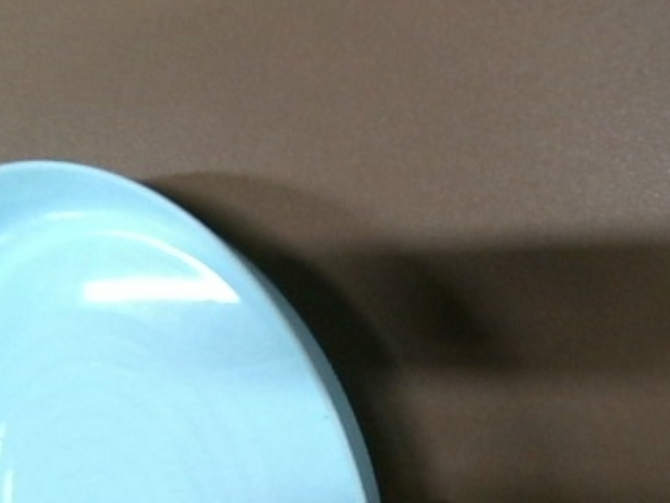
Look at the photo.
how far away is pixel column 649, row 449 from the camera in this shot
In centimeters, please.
15.2cm
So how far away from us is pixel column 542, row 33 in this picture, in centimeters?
16.1cm
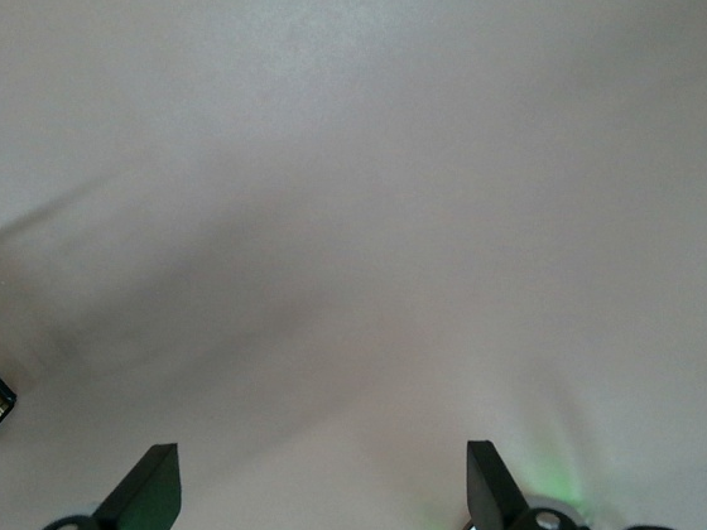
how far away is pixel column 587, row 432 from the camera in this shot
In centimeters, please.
63.8cm
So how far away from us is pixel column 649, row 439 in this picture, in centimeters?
65.9cm
